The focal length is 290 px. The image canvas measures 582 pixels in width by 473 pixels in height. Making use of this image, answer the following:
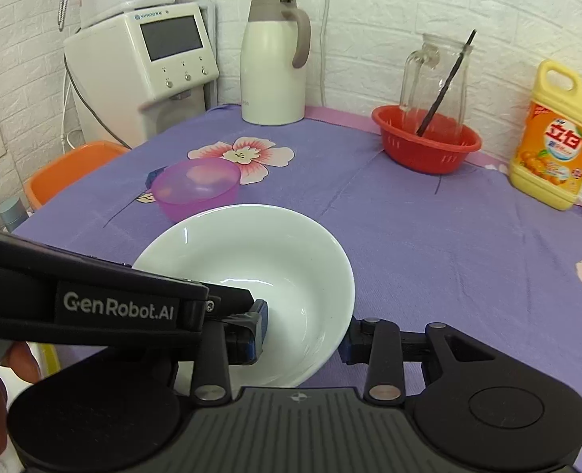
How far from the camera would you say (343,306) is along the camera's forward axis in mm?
107

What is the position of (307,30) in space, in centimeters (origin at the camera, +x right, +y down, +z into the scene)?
(2.4, -33.7, 40.5)

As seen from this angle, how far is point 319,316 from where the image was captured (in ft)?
0.416

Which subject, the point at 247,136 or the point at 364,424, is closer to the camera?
the point at 364,424

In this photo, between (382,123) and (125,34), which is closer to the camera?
(382,123)

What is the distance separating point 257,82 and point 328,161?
0.222 metres

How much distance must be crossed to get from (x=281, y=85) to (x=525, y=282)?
0.493m

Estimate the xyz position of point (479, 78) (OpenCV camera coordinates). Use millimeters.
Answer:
(341, -287, 406)

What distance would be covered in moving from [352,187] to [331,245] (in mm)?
259

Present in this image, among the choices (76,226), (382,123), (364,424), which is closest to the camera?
(364,424)

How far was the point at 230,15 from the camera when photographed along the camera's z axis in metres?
0.557

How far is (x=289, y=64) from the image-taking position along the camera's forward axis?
47.2 cm

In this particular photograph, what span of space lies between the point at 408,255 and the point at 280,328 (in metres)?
0.193

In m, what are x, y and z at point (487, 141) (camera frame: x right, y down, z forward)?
(0.377, -0.184, 0.465)

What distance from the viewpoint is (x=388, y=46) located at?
0.460 m

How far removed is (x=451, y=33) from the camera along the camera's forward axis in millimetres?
382

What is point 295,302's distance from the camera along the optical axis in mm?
140

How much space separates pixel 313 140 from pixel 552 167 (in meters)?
0.413

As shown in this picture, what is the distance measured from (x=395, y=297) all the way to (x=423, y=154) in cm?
23.7

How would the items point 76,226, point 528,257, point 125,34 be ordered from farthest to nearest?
point 125,34, point 76,226, point 528,257

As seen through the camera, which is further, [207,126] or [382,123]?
[207,126]

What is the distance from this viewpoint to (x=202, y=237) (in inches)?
5.72

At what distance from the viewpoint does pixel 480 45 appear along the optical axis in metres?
0.367
